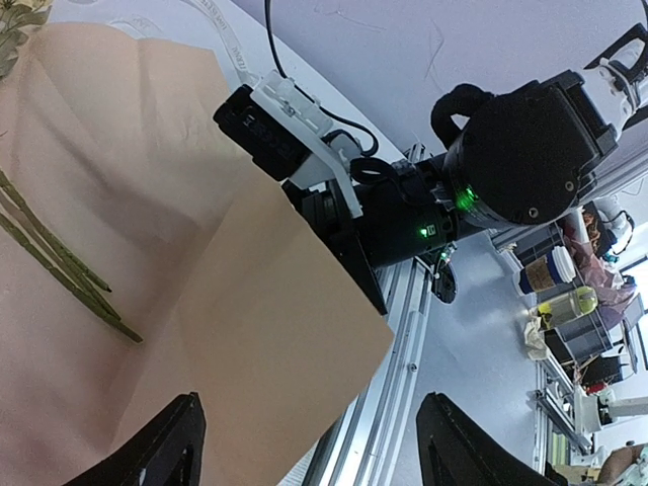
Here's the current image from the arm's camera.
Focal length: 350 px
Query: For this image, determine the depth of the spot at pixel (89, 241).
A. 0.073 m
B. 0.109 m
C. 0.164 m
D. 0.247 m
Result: D. 0.247 m
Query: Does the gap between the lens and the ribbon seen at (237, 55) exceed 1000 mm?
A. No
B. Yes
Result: A. No
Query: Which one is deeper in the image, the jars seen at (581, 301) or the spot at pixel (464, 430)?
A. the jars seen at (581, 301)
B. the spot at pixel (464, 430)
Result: A. the jars seen at (581, 301)
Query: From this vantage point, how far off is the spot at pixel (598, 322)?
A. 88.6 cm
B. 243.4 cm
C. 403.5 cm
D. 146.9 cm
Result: A. 88.6 cm
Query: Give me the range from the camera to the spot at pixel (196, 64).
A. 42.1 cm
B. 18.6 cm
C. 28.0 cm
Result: A. 42.1 cm
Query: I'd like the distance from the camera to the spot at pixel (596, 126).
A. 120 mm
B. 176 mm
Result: A. 120 mm
